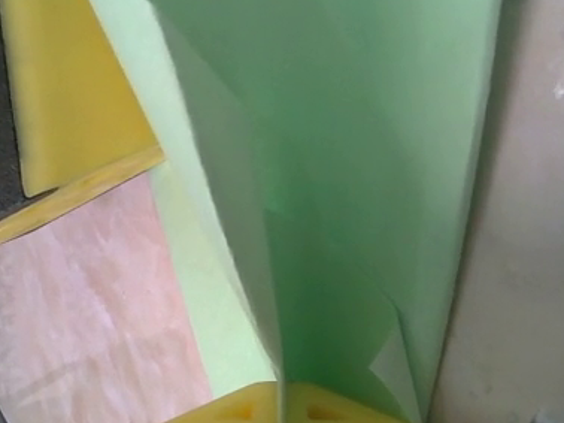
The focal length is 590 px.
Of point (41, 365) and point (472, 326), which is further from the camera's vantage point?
point (41, 365)

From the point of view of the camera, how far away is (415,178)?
0.239 feet

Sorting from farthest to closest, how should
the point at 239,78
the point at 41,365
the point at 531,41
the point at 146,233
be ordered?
1. the point at 41,365
2. the point at 146,233
3. the point at 239,78
4. the point at 531,41

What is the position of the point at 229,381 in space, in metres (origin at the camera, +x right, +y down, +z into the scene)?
(-0.011, 0.034, 0.118)

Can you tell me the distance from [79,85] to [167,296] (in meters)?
0.07

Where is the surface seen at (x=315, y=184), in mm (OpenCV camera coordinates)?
(5, -4, 84)

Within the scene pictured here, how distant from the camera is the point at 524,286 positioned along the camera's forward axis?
6.6 centimetres

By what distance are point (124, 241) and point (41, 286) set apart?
3.47 inches

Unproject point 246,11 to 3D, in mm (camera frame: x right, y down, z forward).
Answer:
(-5, -28, 81)

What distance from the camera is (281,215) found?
0.09 m

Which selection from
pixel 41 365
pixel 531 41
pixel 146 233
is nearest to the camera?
pixel 531 41

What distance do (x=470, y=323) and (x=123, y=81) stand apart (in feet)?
0.19

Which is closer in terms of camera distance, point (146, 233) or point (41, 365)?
point (146, 233)

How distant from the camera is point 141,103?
3.23 inches

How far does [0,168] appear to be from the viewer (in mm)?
80

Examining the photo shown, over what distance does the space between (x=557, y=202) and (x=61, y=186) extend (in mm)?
63

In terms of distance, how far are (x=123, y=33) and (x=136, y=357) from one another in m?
0.10

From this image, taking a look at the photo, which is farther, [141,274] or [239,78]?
[141,274]

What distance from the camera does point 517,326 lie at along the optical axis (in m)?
0.07

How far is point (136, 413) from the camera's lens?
0.532ft

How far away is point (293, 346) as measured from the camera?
0.09 metres

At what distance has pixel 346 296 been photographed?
8.4 centimetres

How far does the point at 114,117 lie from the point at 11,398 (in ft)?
0.83
